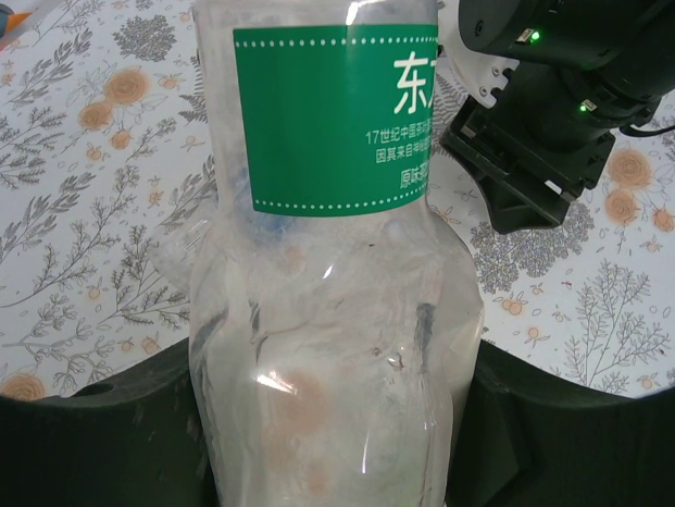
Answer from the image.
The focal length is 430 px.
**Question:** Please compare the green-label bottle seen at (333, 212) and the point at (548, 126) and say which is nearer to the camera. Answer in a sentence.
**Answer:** Comparing the green-label bottle seen at (333, 212) with the point at (548, 126), the nearer to the camera is the green-label bottle seen at (333, 212).

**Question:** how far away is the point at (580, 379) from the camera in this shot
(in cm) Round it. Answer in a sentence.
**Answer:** Measured from the camera, the point at (580, 379) is 34 cm away.

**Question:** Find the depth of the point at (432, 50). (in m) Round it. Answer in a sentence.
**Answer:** The camera sees the point at (432, 50) at a depth of 0.07 m.

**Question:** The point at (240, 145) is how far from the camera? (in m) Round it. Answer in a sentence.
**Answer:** The z-distance from the camera to the point at (240, 145) is 0.07 m.

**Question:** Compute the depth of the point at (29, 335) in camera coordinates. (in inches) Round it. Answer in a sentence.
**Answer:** The distance between the lens and the point at (29, 335) is 14 in.

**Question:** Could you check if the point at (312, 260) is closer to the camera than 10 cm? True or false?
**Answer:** True.

